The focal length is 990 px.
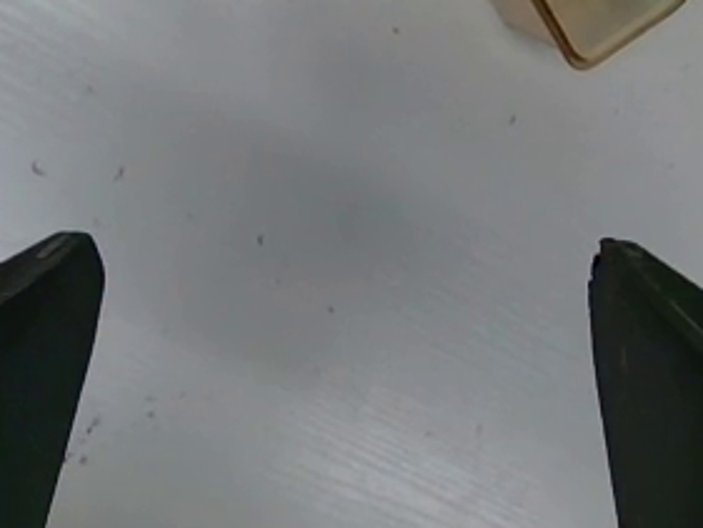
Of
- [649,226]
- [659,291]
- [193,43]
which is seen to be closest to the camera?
[659,291]

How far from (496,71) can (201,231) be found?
11.3 cm

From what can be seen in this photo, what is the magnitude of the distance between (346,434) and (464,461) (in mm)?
47

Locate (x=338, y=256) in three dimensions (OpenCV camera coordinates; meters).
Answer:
(-0.004, -0.003, 0.341)

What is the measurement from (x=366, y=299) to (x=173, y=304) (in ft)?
0.217

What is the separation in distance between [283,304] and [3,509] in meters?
0.226

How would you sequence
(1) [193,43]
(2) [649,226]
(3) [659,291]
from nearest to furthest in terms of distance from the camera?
(3) [659,291], (1) [193,43], (2) [649,226]

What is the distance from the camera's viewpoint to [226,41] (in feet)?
1.019

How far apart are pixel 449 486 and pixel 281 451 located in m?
0.066

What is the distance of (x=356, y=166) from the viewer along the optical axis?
332mm

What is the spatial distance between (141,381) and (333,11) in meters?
0.142

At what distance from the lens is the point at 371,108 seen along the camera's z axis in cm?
32.6

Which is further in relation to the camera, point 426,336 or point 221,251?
point 426,336

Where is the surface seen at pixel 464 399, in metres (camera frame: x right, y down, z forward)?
(0.041, 0.049, 0.368)

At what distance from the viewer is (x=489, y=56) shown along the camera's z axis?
1.069 ft

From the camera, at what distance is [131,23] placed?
11.97 inches

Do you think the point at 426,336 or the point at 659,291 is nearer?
the point at 659,291

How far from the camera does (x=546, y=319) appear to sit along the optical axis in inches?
14.26

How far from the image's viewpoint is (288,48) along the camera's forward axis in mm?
314

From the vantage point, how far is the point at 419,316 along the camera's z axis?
35.4 centimetres

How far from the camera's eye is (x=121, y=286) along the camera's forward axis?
13.09 inches

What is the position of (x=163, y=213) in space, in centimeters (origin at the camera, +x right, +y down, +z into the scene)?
(-6.2, -1.7, 32.6)
